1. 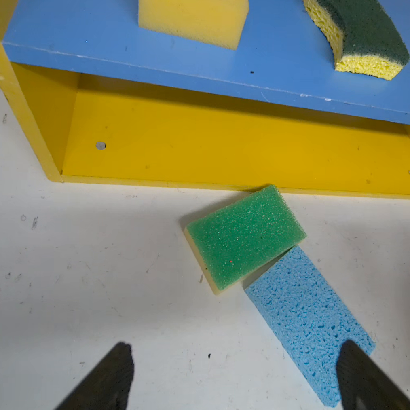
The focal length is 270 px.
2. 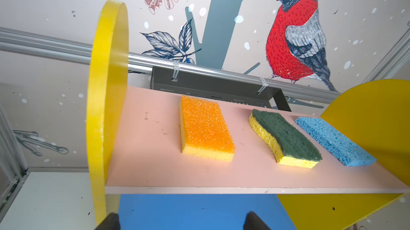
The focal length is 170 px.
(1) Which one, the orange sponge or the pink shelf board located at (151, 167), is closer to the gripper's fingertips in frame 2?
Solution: The pink shelf board.
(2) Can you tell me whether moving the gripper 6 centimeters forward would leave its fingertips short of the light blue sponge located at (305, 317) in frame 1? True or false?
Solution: True.
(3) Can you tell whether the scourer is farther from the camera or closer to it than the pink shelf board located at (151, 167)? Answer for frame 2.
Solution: Farther.
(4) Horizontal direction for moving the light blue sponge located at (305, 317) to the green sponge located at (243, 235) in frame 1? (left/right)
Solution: Left.
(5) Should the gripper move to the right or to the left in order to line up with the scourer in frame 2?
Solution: Right.
